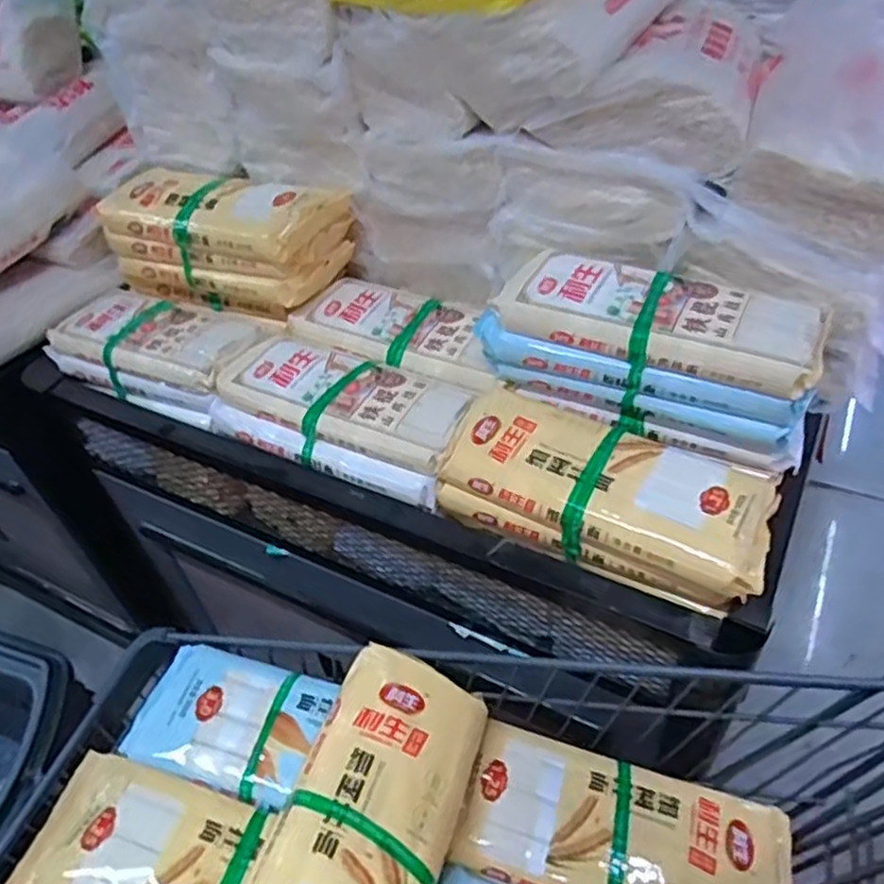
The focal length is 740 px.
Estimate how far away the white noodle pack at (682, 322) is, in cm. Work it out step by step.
Edges: (504, 283), (823, 360)
Actual size ≈ 27.6 cm
Size in the image = sqrt((823 - 504)^2 + (360 - 283)^2) = 328 px
Depth = focal length * actual size / size in the image = 740 * 27.6 / 328 = 62.3 cm
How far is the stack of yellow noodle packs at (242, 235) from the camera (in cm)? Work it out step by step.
Edges: (97, 212), (355, 247)
Actual size ≈ 29.2 cm
Size in the image = sqrt((355 - 97)^2 + (247 - 212)^2) = 260 px
Depth = focal length * actual size / size in the image = 740 * 29.2 / 260 = 83.1 cm
